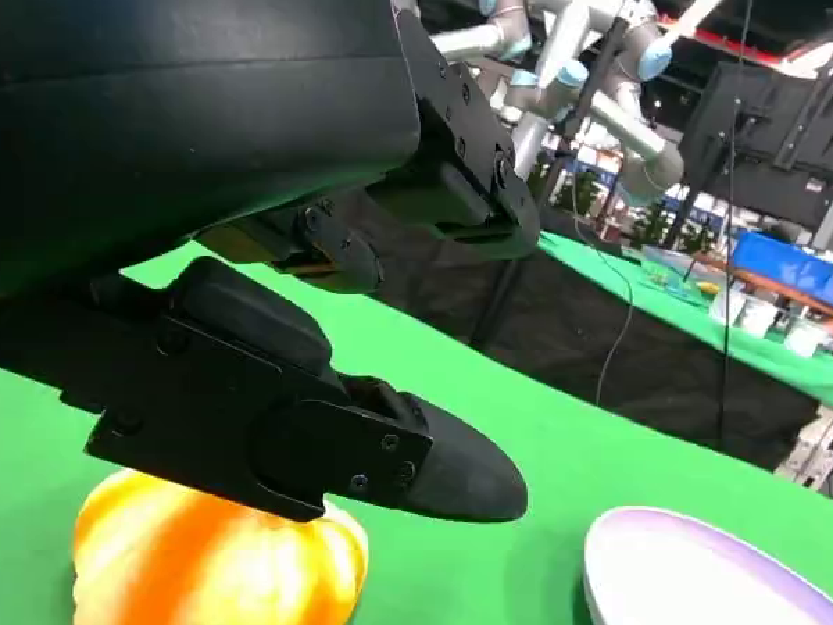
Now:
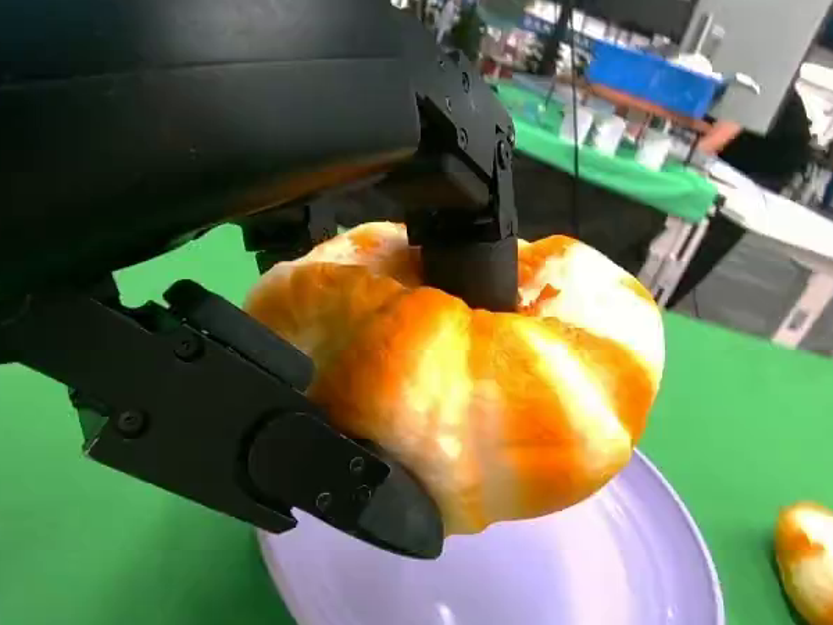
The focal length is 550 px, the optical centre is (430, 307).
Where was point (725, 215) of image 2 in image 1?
out of view
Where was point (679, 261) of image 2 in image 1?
[831, 452]
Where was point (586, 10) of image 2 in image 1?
[716, 194]
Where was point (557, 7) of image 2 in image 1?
[687, 190]
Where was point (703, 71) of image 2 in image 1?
out of view
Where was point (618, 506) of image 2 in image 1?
out of view
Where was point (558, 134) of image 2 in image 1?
[709, 312]
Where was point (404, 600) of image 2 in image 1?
out of view
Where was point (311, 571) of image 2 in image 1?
out of view
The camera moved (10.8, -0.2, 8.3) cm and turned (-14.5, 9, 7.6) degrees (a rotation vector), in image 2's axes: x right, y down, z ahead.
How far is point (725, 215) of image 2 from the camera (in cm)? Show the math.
Same point in image 1: out of view, so can't triangulate
Depth ≈ 106.8 cm
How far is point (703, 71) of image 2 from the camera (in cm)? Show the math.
Same point in image 1: out of view, so can't triangulate
Depth ≈ 99.6 cm
